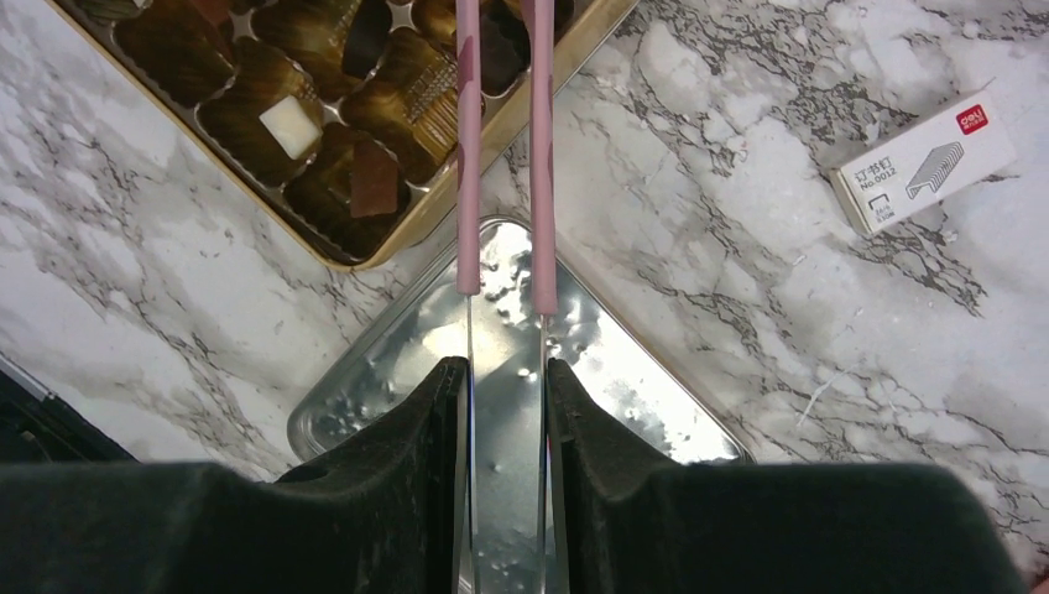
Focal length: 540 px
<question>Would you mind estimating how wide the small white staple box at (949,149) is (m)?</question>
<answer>0.031 m</answer>
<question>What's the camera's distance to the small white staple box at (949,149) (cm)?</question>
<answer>19.9 cm</answer>
